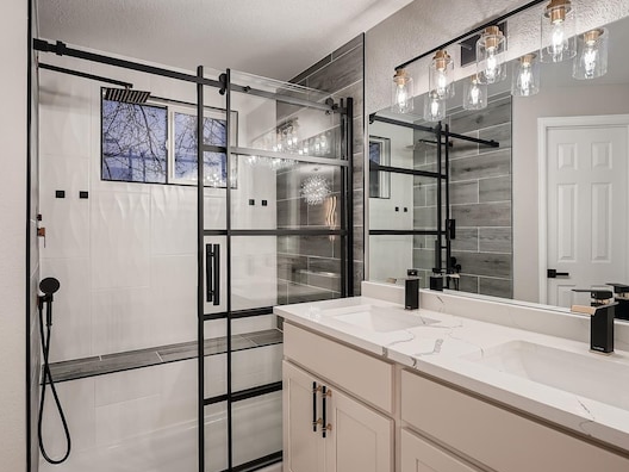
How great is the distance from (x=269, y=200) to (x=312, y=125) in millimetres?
532

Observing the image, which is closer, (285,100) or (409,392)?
(409,392)

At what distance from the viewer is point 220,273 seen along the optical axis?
6.62 feet

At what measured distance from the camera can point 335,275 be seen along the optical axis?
7.70ft

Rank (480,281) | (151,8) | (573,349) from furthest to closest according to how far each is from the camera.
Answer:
(151,8) > (480,281) > (573,349)

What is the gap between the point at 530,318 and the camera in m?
1.37

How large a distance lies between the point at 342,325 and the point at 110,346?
1.82 metres

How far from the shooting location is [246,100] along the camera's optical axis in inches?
81.7

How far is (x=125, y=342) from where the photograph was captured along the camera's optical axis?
8.64 feet

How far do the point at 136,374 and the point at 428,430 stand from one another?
2079 mm

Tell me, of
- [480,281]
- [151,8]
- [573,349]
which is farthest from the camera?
[151,8]

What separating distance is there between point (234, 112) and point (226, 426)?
160 cm

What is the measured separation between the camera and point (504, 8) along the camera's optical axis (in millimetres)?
1538

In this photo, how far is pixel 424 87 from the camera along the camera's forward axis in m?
1.91

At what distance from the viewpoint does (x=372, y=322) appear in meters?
1.87

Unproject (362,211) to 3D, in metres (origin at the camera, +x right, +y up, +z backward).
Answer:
(0.29, 0.14, -2.29)

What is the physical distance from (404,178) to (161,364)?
193 cm

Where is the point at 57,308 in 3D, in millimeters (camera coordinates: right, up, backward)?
(-1522, -429, -2426)

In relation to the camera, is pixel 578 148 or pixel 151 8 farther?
pixel 151 8

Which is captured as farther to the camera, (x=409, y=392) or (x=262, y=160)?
(x=262, y=160)

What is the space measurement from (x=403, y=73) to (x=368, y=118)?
34 centimetres

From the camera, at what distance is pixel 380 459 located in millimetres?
1260

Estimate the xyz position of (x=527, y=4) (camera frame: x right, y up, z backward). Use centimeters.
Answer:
(81, 88, -145)
